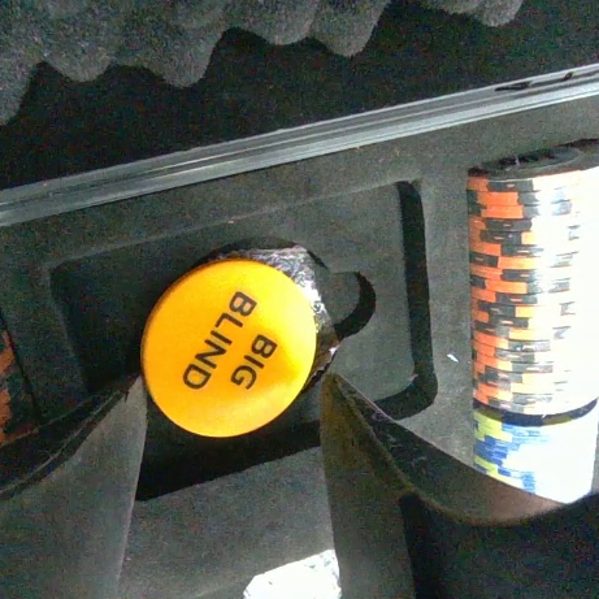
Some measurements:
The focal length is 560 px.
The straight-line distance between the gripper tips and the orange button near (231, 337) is 0.015 m.
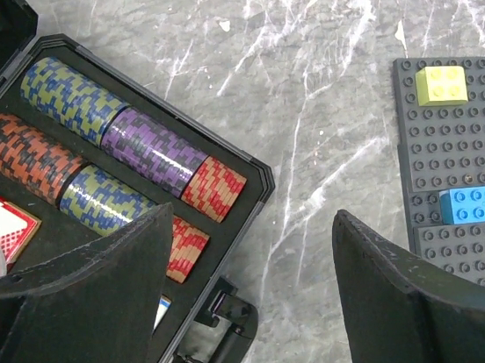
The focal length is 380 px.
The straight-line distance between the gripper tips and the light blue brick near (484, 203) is 0.279 m.
